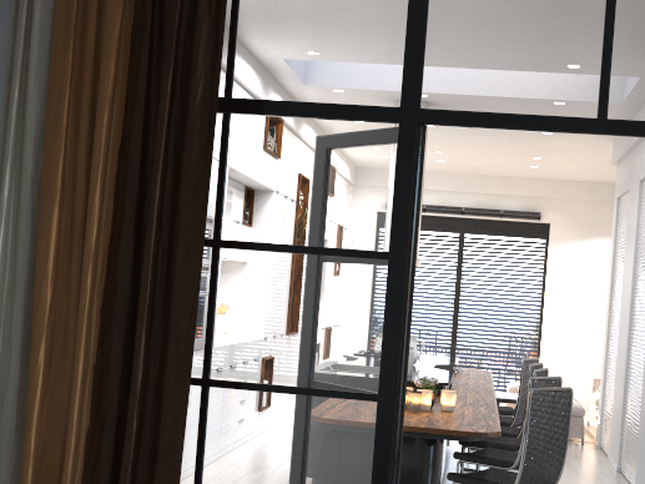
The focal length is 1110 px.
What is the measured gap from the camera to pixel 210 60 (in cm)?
377

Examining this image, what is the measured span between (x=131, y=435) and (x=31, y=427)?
14.1 inches

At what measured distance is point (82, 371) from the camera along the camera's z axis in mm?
3765

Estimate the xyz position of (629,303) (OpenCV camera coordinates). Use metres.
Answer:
(2.85, 0.58, 10.23)

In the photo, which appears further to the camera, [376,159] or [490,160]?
[490,160]

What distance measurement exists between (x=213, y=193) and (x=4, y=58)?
2.90 feet

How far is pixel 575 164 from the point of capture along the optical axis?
47.1 ft

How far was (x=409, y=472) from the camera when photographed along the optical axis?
7.65 m

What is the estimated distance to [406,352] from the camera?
3.95 m

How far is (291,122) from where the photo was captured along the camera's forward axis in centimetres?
407

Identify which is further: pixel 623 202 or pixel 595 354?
pixel 595 354

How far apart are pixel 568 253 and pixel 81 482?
13.2m

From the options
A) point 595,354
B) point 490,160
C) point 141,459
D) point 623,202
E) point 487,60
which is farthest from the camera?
point 595,354

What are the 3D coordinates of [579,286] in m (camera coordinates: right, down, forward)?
(3.77, 0.65, 16.15)

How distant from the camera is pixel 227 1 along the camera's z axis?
4126 millimetres

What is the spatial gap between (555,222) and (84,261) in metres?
13.2

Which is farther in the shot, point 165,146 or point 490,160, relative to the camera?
point 490,160

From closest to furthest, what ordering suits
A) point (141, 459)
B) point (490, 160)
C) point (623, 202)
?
point (141, 459)
point (623, 202)
point (490, 160)

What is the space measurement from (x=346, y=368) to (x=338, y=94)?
998mm

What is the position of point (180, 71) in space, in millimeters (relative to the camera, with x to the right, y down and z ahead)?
(-486, -581, 3819)

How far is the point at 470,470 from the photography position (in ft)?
31.2

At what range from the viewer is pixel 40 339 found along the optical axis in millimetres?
3795

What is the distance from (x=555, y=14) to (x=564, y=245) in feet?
41.3
